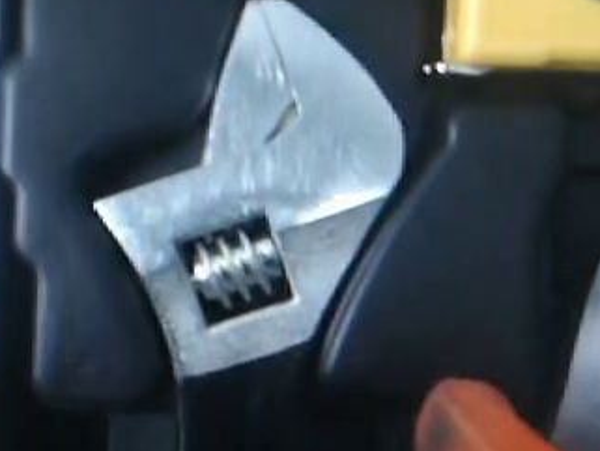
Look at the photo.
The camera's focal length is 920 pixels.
Q: Find the distance between the surface at (x=537, y=150) and the camera.
A: 5.7 inches
Q: Is the surface at (x=582, y=438) less than 10 inches out from the lens? Return a boolean.
A: true
Q: What is the depth value of the surface at (x=494, y=444)?
A: 4.0 inches
Q: What depth does the camera see the surface at (x=587, y=270) at?
A: 6.1 inches
